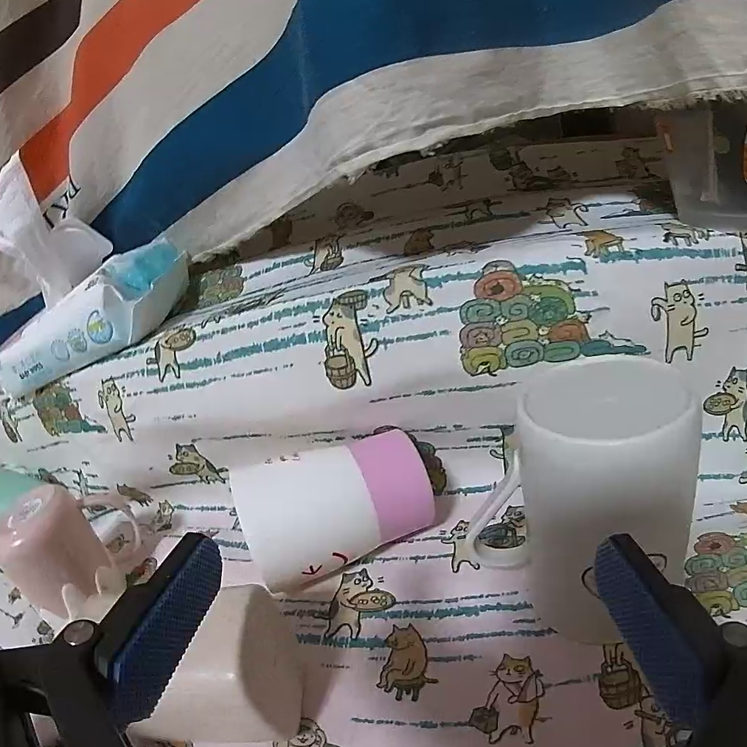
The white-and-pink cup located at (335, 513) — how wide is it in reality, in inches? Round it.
3 inches.

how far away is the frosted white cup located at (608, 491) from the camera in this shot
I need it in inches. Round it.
6 inches.

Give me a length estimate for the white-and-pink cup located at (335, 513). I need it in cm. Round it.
11 centimetres.

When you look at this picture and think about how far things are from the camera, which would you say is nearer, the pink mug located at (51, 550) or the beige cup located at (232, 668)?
The beige cup.

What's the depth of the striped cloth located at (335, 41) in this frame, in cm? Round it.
17 centimetres.

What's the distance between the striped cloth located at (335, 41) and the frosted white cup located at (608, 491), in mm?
238 millimetres.

